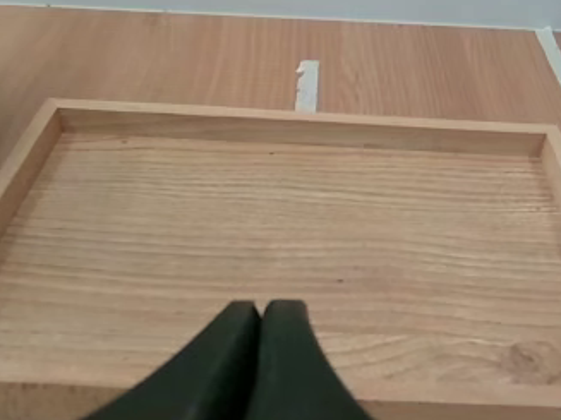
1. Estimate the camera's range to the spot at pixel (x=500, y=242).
approx. 28.7 centimeters
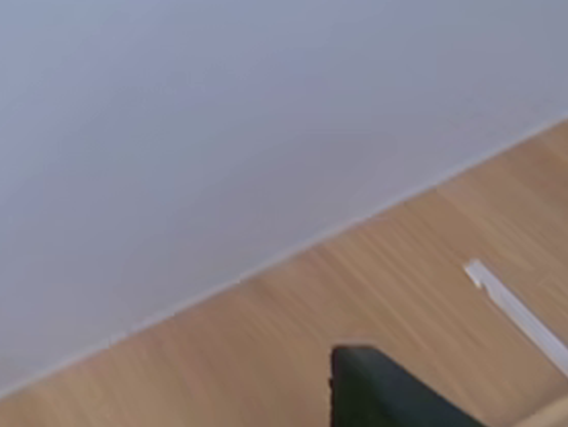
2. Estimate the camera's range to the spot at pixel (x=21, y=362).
approx. 39.3 centimeters
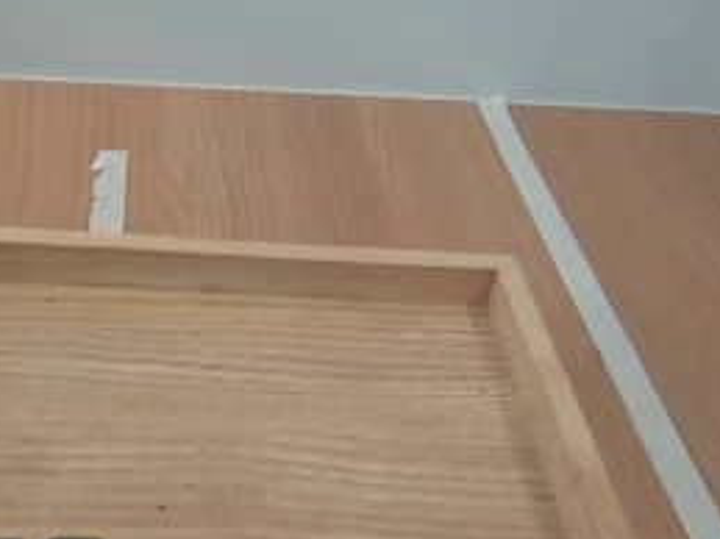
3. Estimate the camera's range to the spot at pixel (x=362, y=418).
approx. 30.3 centimeters
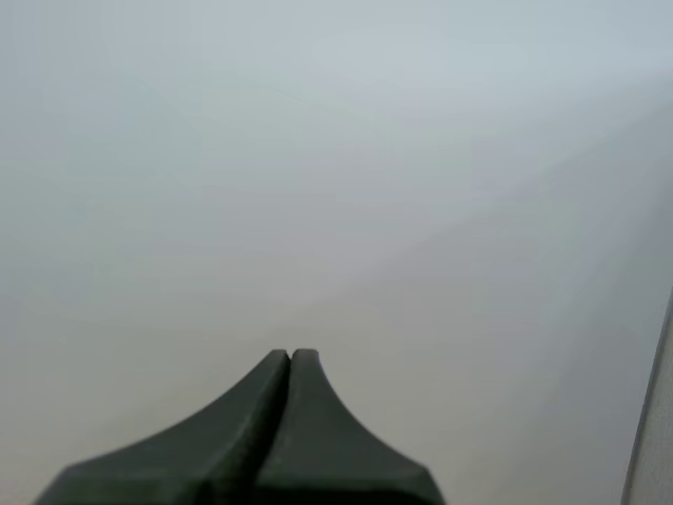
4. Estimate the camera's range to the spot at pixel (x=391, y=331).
approx. 48.9 centimeters
